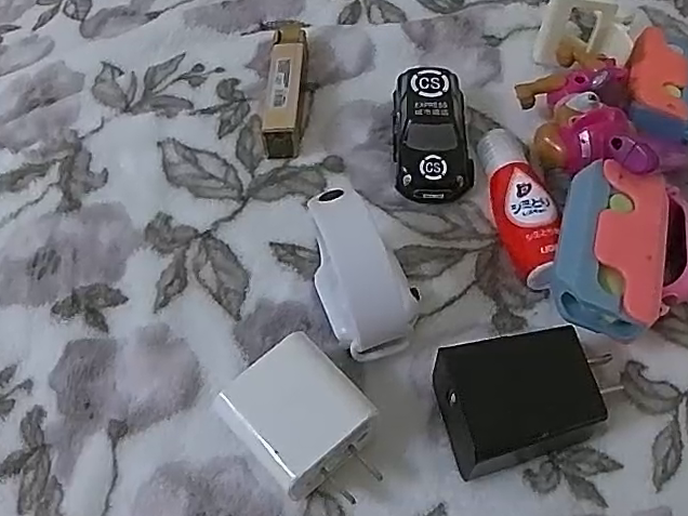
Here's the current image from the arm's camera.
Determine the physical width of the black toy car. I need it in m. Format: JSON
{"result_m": 0.032}
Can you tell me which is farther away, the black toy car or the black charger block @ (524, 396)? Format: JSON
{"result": "black toy car"}
